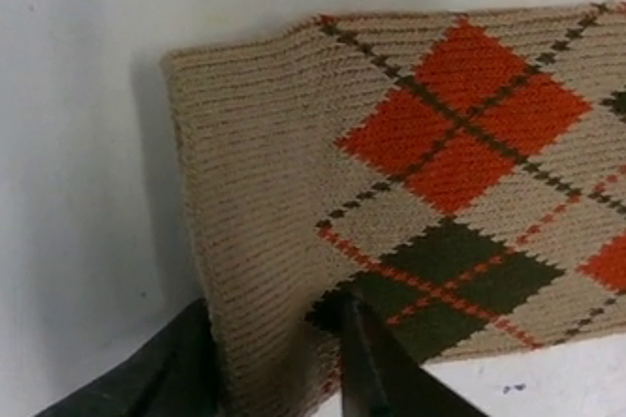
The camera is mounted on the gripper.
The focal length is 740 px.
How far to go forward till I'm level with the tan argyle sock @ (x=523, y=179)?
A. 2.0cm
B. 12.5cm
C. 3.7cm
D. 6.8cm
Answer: A. 2.0cm
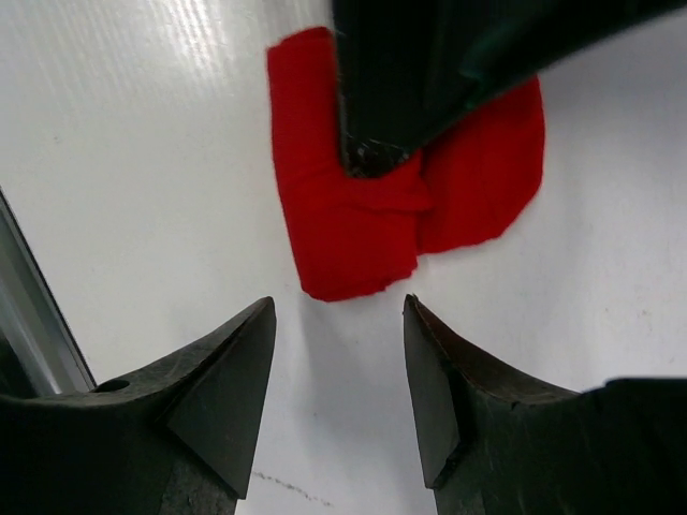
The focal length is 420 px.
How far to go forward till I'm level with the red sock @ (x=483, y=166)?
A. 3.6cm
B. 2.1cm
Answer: A. 3.6cm
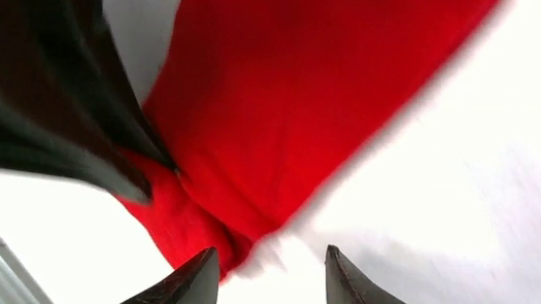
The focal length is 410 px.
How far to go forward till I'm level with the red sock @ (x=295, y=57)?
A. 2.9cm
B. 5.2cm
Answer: B. 5.2cm
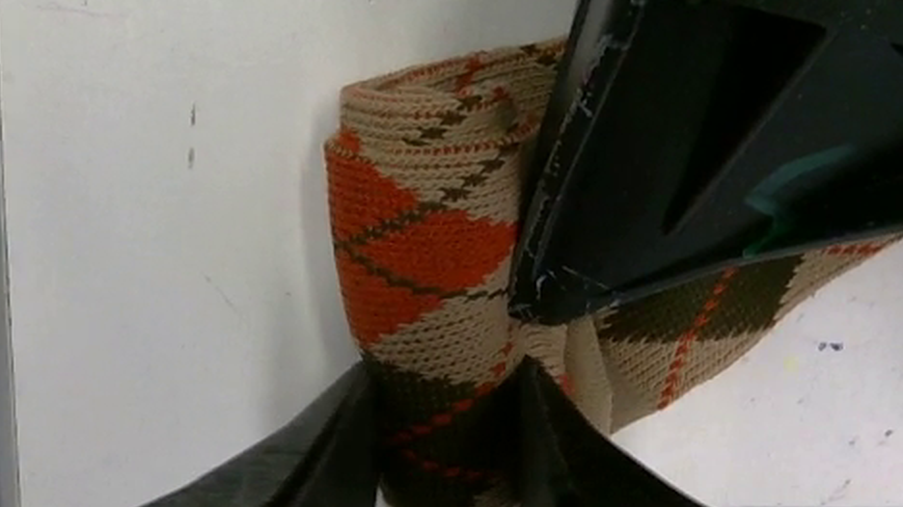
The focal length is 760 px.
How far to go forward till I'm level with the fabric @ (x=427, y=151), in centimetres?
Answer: 0.9cm
